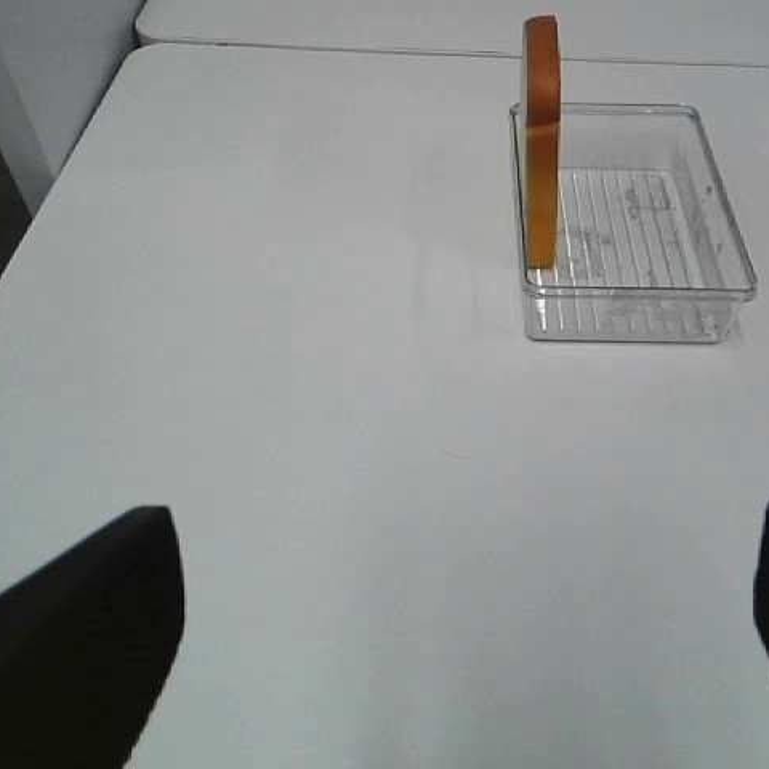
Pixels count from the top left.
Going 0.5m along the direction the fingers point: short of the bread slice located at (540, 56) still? No
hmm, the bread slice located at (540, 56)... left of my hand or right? Right, that's it.
